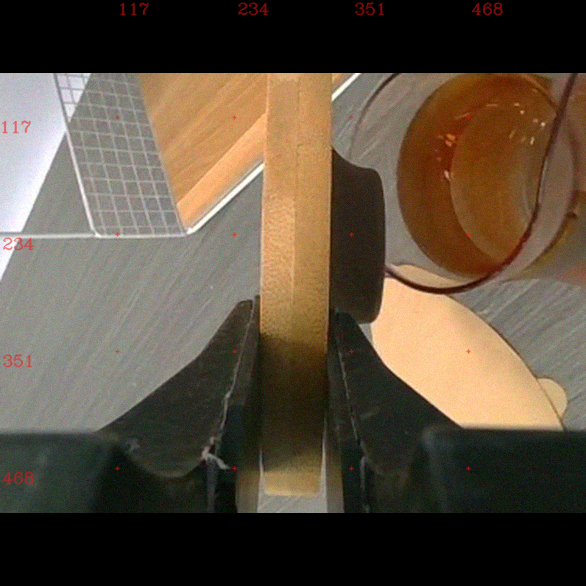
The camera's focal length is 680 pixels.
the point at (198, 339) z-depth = 21 in.
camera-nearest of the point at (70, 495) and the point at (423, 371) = The point at (70, 495).
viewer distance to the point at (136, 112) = 22 in.
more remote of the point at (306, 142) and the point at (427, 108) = The point at (427, 108).
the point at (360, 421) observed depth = 3 in.
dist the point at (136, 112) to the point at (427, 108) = 16 in.
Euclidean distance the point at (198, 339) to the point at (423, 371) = 9 in.
